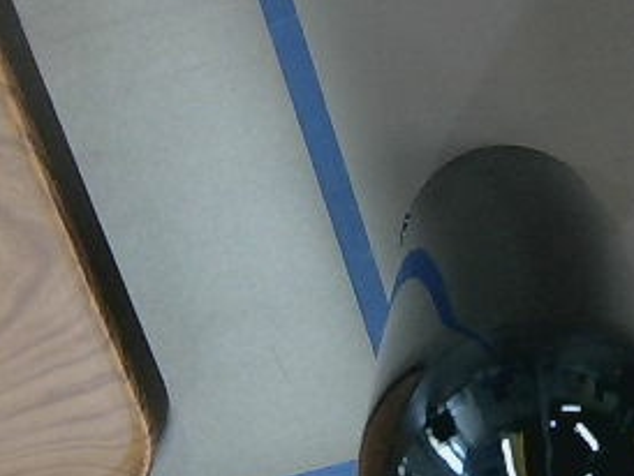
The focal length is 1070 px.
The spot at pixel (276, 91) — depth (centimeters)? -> Depth: 34.0 cm.
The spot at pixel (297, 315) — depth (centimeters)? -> Depth: 36.5 cm.
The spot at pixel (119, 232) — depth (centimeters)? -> Depth: 36.1 cm.
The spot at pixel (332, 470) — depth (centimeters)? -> Depth: 38.4 cm.
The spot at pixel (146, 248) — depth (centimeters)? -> Depth: 36.2 cm.
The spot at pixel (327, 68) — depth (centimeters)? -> Depth: 33.6 cm.
